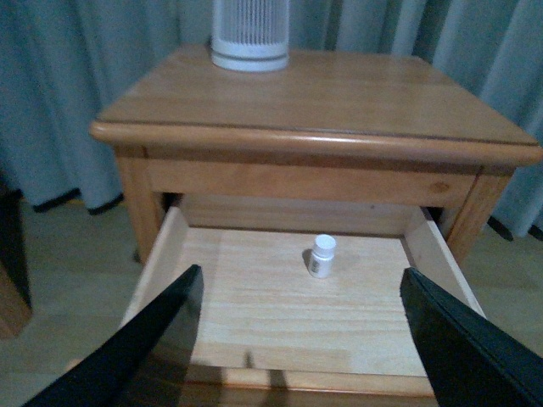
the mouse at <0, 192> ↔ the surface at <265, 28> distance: No mouse in this image
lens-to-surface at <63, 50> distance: 739 mm
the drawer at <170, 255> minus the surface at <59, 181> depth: -575 mm
